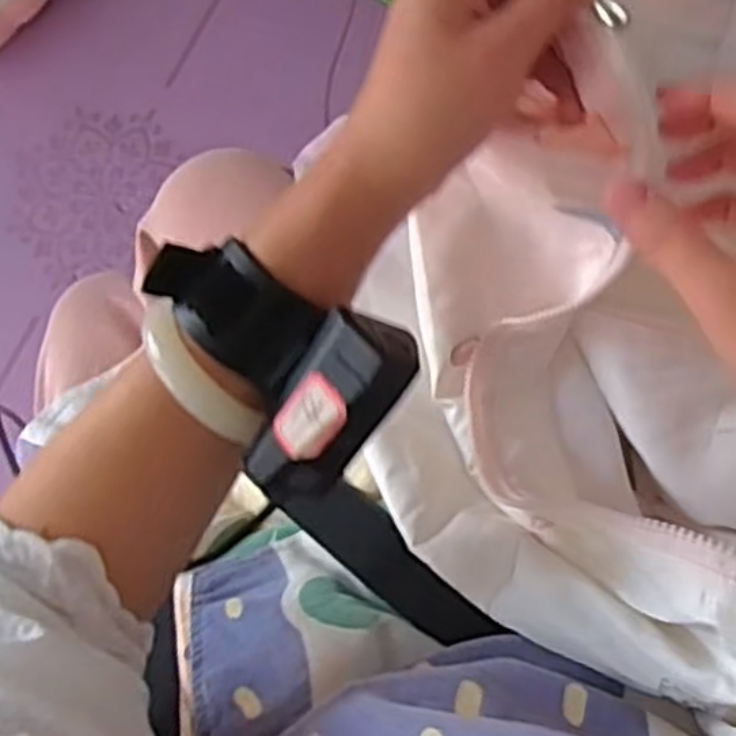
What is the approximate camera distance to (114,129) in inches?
43.21

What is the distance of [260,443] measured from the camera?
32.7 cm

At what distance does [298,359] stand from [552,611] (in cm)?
13.7

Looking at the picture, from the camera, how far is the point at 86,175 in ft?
3.60

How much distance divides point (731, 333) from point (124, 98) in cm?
96.4

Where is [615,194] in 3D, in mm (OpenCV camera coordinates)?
(85, -60, 295)

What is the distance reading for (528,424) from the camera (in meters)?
0.44

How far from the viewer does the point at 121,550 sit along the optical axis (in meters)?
0.34

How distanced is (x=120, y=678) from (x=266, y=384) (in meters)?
0.11

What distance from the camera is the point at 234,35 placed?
42.88 inches

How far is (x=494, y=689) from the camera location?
0.32 metres

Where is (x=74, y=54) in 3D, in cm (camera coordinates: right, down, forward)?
(-35.4, -38.7, 110.5)

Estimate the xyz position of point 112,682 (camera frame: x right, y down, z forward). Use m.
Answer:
(-0.083, 0.102, 0.321)

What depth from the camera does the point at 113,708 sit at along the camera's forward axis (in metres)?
0.31

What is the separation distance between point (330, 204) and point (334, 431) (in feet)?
0.25

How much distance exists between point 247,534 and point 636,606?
22.3 centimetres

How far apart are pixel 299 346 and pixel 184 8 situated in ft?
2.98

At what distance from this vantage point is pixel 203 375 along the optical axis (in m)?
0.33
